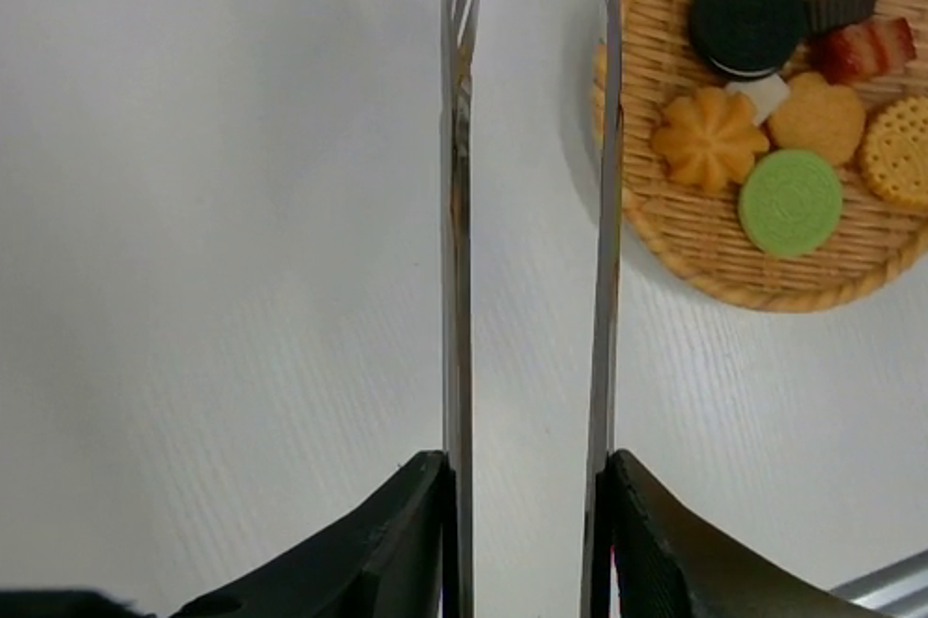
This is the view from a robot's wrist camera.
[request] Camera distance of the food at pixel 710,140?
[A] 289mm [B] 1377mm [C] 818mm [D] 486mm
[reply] A
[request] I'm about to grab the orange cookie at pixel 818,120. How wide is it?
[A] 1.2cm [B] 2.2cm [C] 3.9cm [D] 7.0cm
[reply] C
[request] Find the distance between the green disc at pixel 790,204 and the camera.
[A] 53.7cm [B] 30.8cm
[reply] B
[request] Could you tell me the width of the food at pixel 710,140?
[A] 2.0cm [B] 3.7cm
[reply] B
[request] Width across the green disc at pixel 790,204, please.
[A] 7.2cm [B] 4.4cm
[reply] B
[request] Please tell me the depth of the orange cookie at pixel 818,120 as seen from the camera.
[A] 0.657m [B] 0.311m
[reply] B
